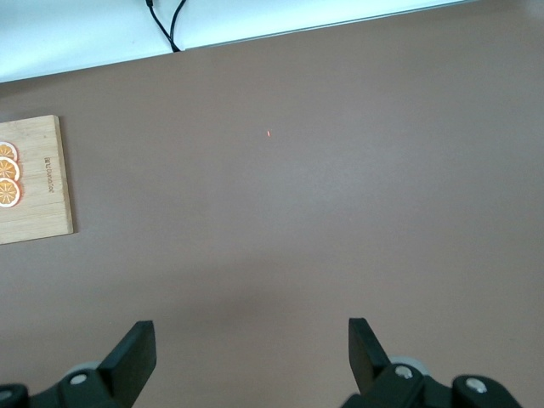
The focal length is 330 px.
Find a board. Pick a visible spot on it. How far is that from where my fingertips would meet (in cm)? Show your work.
Where the fingertips would meet: at (252, 325), depth ≈ 16.4 cm
Board: at (35, 200), depth ≈ 63.6 cm
Ahead = object depth - fingertip depth = 63.6 - 16.4 = 47.2 cm
Right of the fingertips ≈ -45.6 cm
Down from the fingertips ≈ -7.0 cm
Straight-line distance = sqrt(ahead^2 + right^2 + down^2) = sqrt(47.2^2 + (-45.6)^2 + (-7.0)^2) = 66.0 cm
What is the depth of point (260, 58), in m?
0.64
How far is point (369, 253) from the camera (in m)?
0.63
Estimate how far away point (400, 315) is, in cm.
62.4
